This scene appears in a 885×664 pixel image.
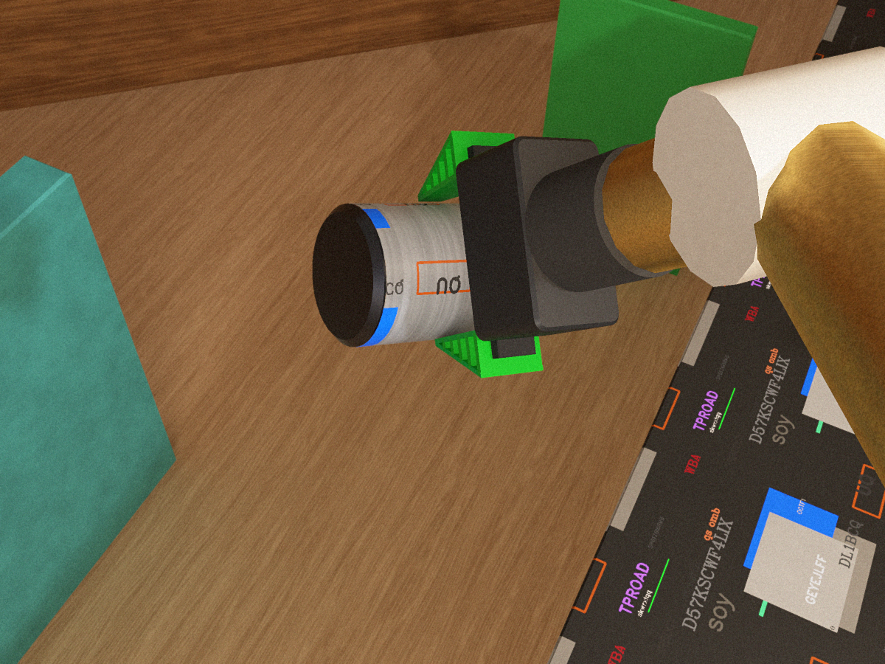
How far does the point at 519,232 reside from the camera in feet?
1.408

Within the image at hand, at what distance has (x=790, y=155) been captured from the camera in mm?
301

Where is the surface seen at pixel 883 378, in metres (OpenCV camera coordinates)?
(0.102, 0.011, 0.227)

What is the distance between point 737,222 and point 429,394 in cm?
164.7

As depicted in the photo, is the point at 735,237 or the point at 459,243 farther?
the point at 459,243

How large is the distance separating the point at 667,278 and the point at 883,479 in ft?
6.473

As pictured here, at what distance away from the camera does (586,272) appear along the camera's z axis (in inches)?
16.04

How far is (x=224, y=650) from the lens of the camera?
63.95 inches

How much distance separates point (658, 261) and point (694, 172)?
0.054m

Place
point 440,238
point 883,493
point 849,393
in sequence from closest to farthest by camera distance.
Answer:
point 849,393 → point 440,238 → point 883,493

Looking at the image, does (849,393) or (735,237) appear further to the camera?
(735,237)

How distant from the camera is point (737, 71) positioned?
5.687 feet

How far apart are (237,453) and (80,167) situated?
0.909 meters

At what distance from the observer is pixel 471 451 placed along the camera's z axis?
1.872m

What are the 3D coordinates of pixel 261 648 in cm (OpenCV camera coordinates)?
(-30.0, 52.4, 162.7)

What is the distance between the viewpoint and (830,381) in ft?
0.838

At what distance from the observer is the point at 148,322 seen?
2.047 m

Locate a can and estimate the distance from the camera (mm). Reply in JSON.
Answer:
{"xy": [392, 273], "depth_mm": 480}
